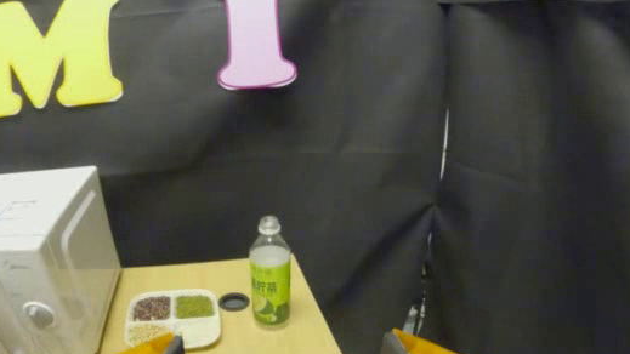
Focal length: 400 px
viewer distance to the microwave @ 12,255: 35.6 cm.
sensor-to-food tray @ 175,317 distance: 60.7 cm.
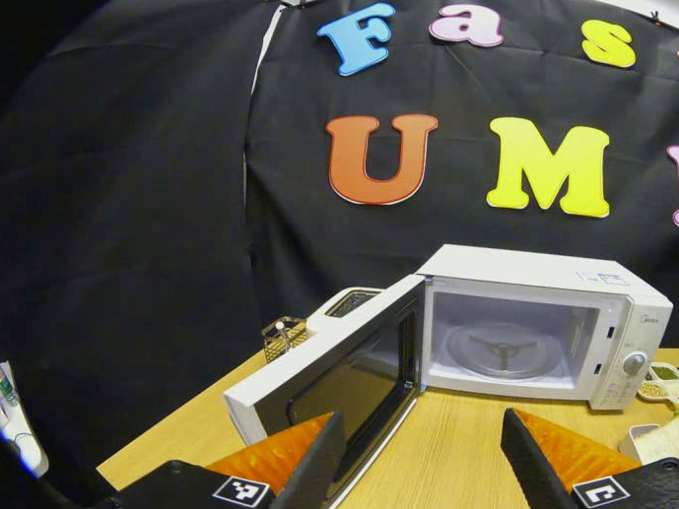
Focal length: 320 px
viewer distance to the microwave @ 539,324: 56.1 cm.
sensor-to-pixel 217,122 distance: 84.3 cm.
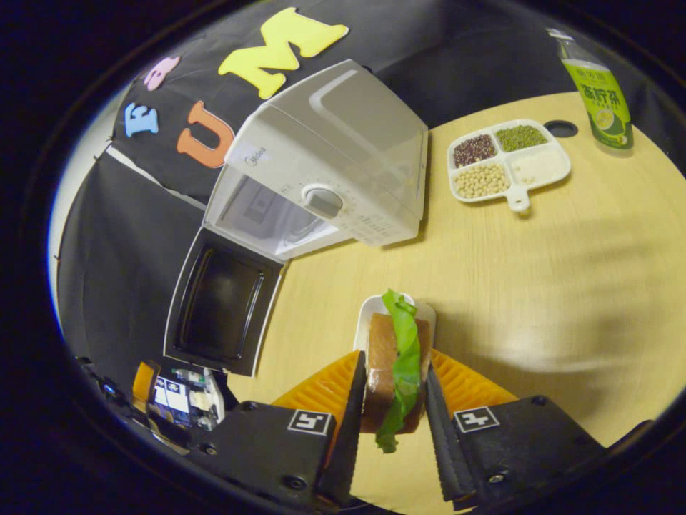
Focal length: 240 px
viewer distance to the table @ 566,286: 13.1 cm.
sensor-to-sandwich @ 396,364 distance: 10.5 cm.
